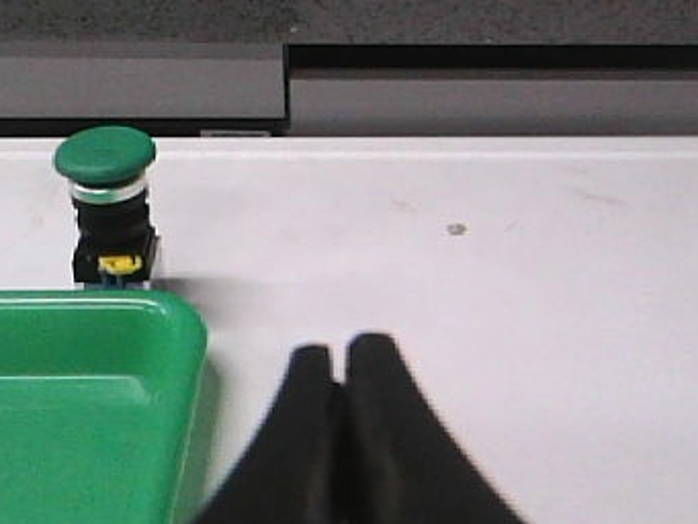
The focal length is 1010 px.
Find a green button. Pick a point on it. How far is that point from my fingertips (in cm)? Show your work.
Where the fingertips would meet: at (359, 416), depth ≈ 11.7 cm
Green button: at (105, 154), depth ≈ 38.3 cm
Forward = object depth − fingertip depth = 38.3 − 11.7 = 26.6 cm
Right of the fingertips ≈ -9.0 cm
Down from the fingertips ≈ -2.6 cm
Distance = √(forward² + right² + down²) = √(26.6² + (-9.0)² + (-2.6)²) = 28.2 cm
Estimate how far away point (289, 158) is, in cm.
54.0
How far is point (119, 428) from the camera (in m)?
0.36
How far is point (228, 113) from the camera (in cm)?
56.3
